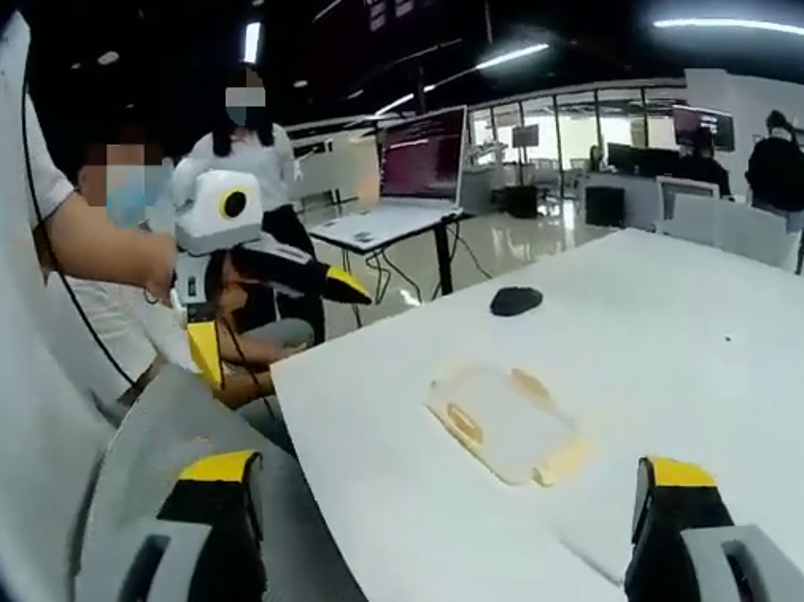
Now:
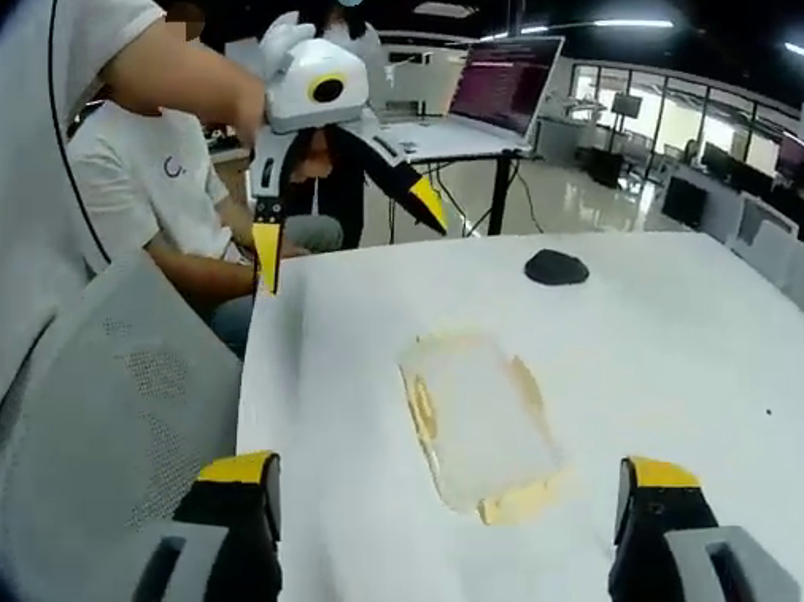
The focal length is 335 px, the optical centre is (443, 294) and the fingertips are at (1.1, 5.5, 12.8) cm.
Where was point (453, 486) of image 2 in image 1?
[508, 470]
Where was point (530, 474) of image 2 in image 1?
[559, 444]
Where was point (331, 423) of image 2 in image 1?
[389, 465]
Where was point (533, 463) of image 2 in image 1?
[557, 436]
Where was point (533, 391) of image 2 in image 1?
[536, 386]
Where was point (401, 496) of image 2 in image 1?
[471, 492]
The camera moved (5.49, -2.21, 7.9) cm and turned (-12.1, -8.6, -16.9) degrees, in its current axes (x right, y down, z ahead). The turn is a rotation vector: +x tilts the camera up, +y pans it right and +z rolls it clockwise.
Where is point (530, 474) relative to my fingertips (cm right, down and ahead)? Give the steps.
Match in image 1: (559, 444)
Lens distortion: large, but it mostly cancels out here
Without the rotation = (559, 444) rotated by (12.1, 8.6, 16.9) degrees = (568, 405)
Disparity in y = 405 - 474 = -69 px
Pixels from centre = 405 - 294 = 111 px
Depth = (focal length * move down - pixels from centre * move ahead) / disparity = (335 * (-2.21) - 111 * 7.9) / (-69) = (-740.35 - 876.9) / (-69) = -1617.25 / (-69) = 23.4 cm
Right of the camera: about 7.0 cm
Down from the camera: about 14.4 cm
From the fingertips = (right, down, depth) - fingertips = (7.0, 14.4, 23.4) - (1.1, 5.5, 12.8) = (5.9, 8.9, 10.6) cm
Between the fingers? no
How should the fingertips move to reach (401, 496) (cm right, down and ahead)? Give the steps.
Match in image 1: (471, 492)
Lens distortion: large, but it mostly cancels out here
Without the rotation = (471, 492) rotated by (12.1, 8.6, 16.9) degrees = (472, 415)
Disparity in y = 415 - 496 = -81 px
Pixels from centre = 415 - 294 = 121 px
Depth = (focal length * move down - pixels from centre * move ahead) / disparity = (335 * (-2.21) - 121 * 7.9) / (-81) = (-740.35 - 955.9) / (-81) = -1696.25 / (-81) = 20.9 cm
Right of the camera: about -3.1 cm
Down from the camera: about 14.6 cm
From the fingertips = (right, down, depth) - fingertips = (-3.1, 14.6, 20.9) - (1.1, 5.5, 12.8) = (-4.2, 9.1, 8.1) cm
Between the fingers? no
